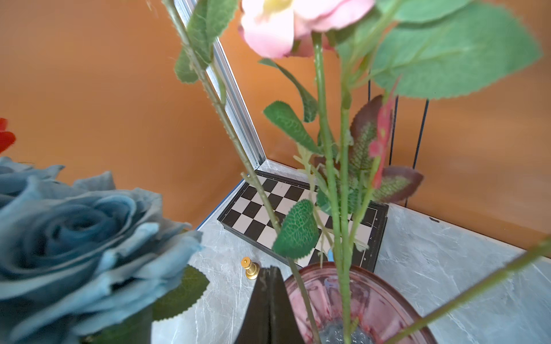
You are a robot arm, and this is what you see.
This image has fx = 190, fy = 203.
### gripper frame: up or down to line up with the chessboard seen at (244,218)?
Down.

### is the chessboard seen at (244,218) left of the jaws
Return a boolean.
True

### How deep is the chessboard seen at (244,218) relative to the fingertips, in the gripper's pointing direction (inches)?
Roughly 10.6 in.

